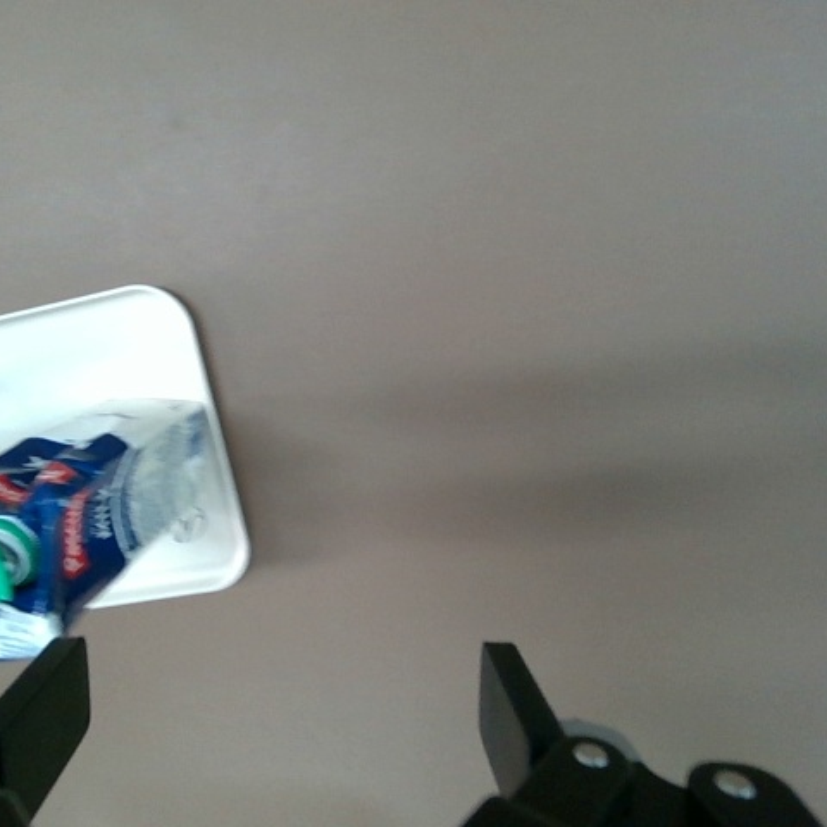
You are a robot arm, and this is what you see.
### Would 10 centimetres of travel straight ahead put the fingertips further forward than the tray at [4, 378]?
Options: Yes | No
No

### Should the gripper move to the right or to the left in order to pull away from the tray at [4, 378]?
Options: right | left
right

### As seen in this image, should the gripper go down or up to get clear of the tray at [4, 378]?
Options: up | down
down

